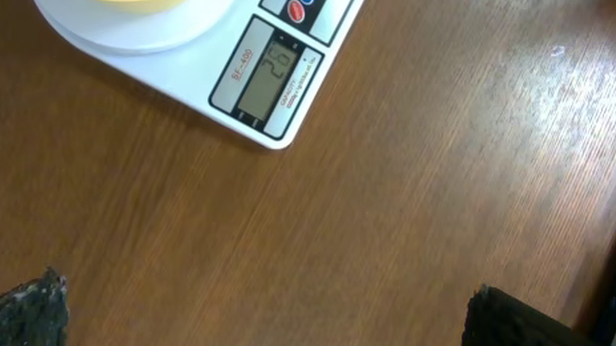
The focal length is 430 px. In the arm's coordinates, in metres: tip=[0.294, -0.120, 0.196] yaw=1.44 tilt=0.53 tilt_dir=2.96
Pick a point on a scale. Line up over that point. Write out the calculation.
Scale: at (236, 52)
Going straight down, the gripper lands at: (262, 225)
Offset right in the picture ≈ -0.018 m
Offset up in the picture ≈ 0.116 m
Picture right, in the arm's axes = (cos(yaw), sin(yaw)) = (cos(1.44), sin(1.44)) = (0.130, 0.991)
Picture up, in the arm's axes = (-sin(yaw), cos(yaw)) = (-0.991, 0.130)
Move = offset right · picture right + offset up · picture up = -0.018 · (0.130, 0.991) + 0.116 · (-0.991, 0.130) = (-0.117, -0.003) m
Goal = tip + move = (0.294, -0.120) + (-0.117, -0.003) = (0.177, -0.123) m
Distance to move = √((-0.117)² + (-0.003)²) = 0.117 m
Lined up already (within 0.02 m)? 0.117 ≥ 0.02, so no
